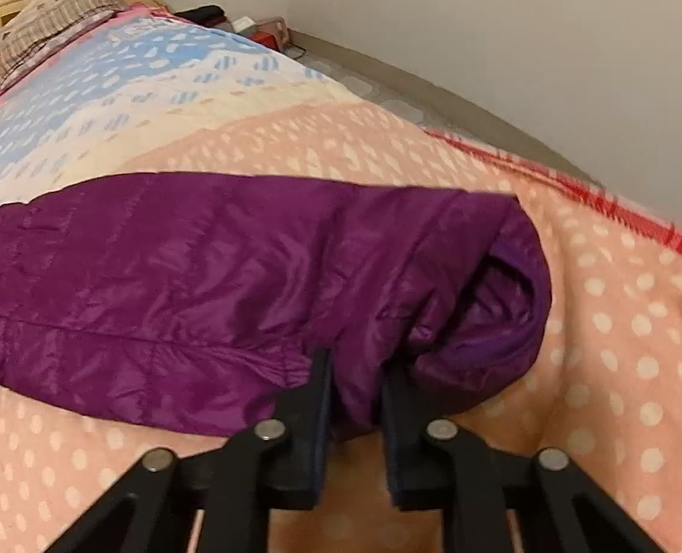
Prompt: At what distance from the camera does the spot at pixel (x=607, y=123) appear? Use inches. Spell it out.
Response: thirty-two inches

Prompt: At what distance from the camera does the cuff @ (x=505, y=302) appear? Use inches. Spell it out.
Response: five inches

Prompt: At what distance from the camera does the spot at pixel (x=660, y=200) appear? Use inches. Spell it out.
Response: thirty-one inches

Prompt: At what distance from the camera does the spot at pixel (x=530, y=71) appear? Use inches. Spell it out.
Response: thirty-five inches

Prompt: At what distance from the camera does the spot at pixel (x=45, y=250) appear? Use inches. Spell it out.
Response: seven inches

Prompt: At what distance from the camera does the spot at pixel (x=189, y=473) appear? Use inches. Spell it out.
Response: three inches

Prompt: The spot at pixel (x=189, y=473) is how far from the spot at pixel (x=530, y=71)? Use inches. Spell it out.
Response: forty-nine inches

